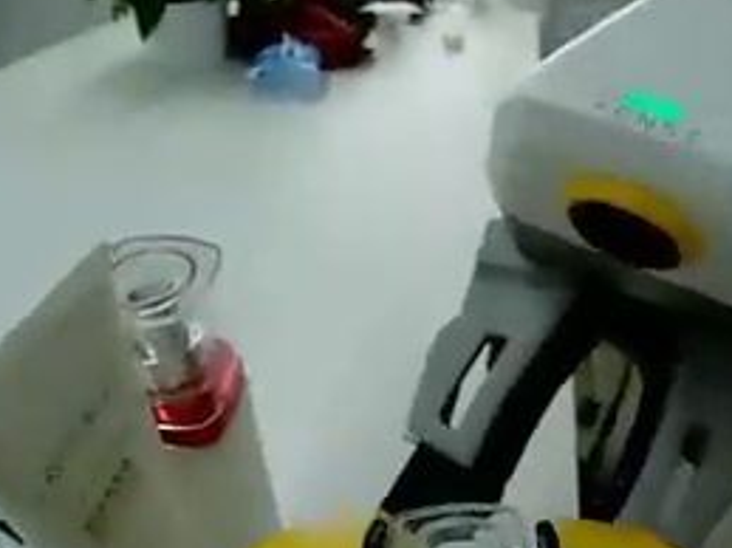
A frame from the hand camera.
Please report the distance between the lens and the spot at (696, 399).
Around 4.9 in
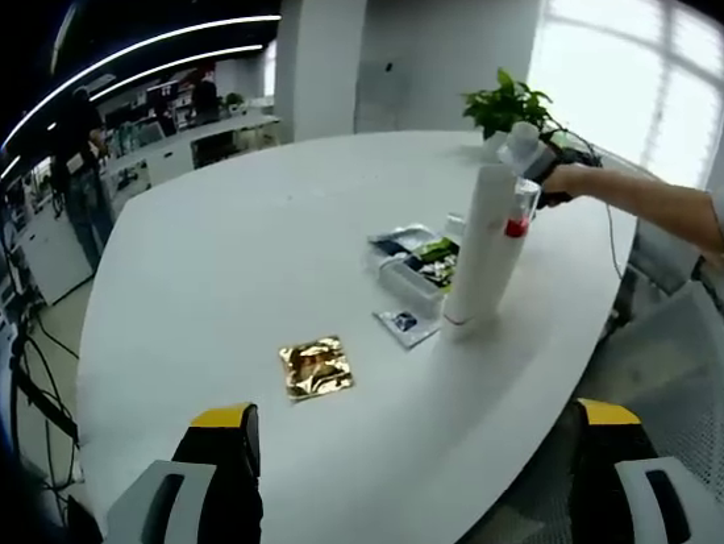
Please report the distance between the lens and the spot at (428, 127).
Around 101.8 in
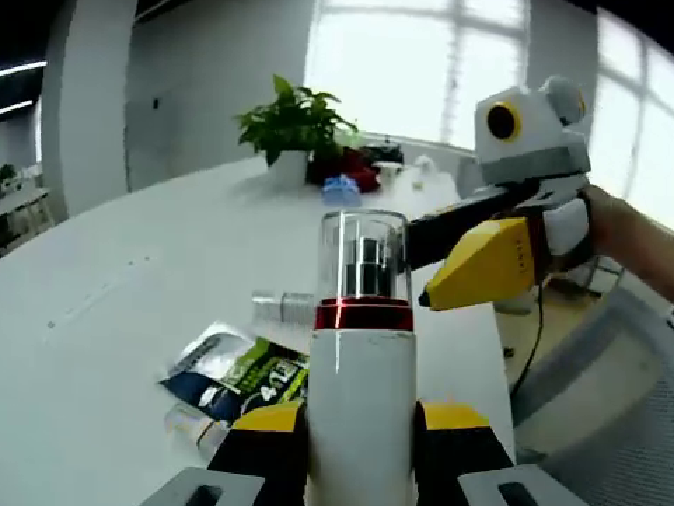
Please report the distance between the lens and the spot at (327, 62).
Around 79.0 in
